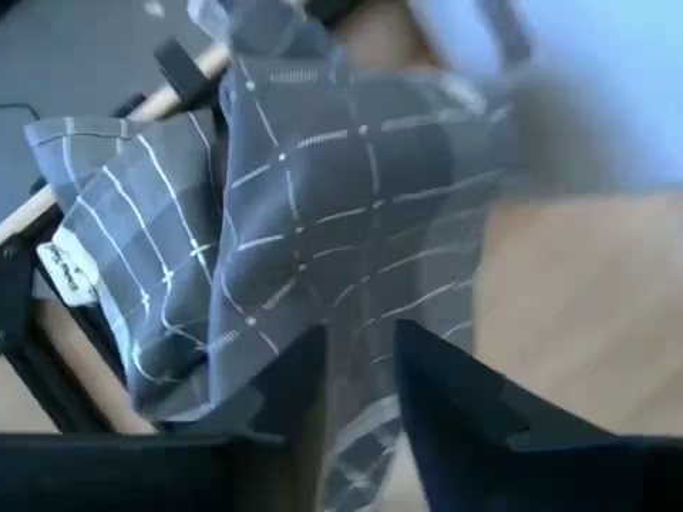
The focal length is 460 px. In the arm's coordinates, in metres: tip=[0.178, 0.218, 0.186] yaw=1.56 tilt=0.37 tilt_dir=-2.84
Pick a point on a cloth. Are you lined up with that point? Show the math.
Cloth: at (347, 141)
Where the gripper would land: (379, 290)
Gap right in the image ~ -0.006 m
Gap up in the image ~ 0.050 m
Image right, in the arm's axes = (cos(yaw), sin(yaw)) = (cos(1.56), sin(1.56)) = (0.011, 1.000)
Image up, in the arm's axes = (-sin(yaw), cos(yaw)) = (-1.000, 0.011)
Move = gap right * image right + gap up * image up = -0.006 * (0.011, 1.000) + 0.050 * (-1.000, 0.011) = (-0.050, -0.005) m
New position = tip + move = (0.178, 0.218) + (-0.050, -0.005) = (0.128, 0.213) m
Distance to move = sqrt((-0.050)**2 + (-0.005)**2) = 0.050 m
Lined up (within 0.02 m)? 0.050 >= 0.02, so no
